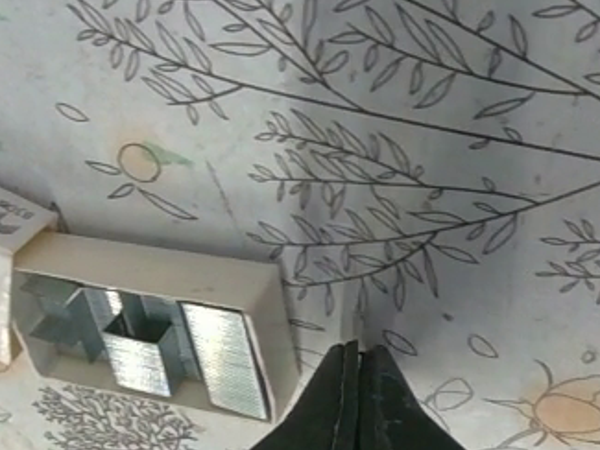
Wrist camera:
**i need the depth for the point at [479, 128]
Reply in plain English.**
The depth is 11.7 centimeters.

**What is the distance between the camera and the point at [492, 430]? Reply in plain English.**
About 14.9 centimeters from the camera.

**Which is closer to where the photo was taken from, the point at [510, 179] or the point at [111, 248]? Reply in plain English.**
The point at [510, 179] is closer.

**Distance of the point at [322, 408] from the lens? Reply in plain English.**
The camera is 10.7 centimeters from the point at [322, 408].

**Check whether the distance from the camera to the point at [303, 436] is below 18 centimeters. Yes or no?**
yes

**How much distance lies between the point at [479, 128] and the point at [303, 436], point to point? Reply in plain English.**
Best guess: 5.2 centimeters.

**Tell me how far into the scene the point at [120, 74] sits, measured from the camera. Reply in plain English.**
Depth: 13.8 centimeters.

